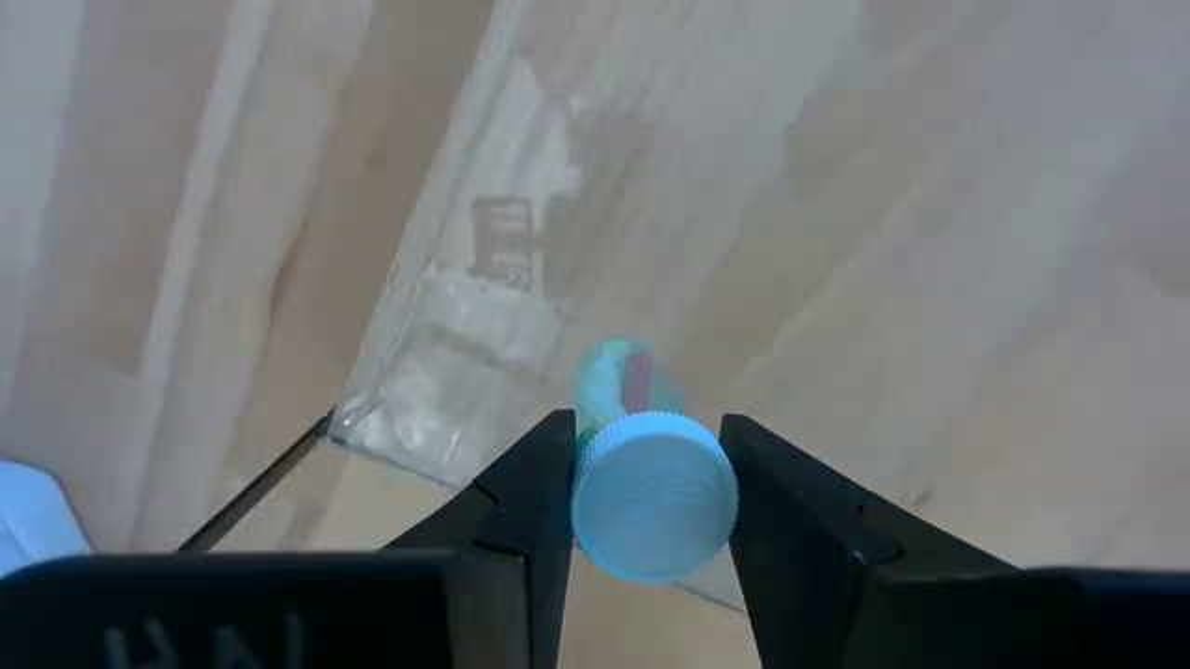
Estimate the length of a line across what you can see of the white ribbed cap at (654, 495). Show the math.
Real size ~ 2.7 cm
Opposite edges: (654, 413), (654, 582)
Apparent size = 582 - 413 = 169 px
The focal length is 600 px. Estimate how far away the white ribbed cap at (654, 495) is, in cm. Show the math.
Distance = focal length * real size / apparent size = 600 * 2.7 / 169 = 9.6 cm
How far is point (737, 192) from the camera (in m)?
0.19
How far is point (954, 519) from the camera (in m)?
0.27
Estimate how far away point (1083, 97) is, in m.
0.18
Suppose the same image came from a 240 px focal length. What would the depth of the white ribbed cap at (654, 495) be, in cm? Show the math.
Distance = focal length * real size / apparent size = 240 * 2.7 / 169 = 3.8 cm
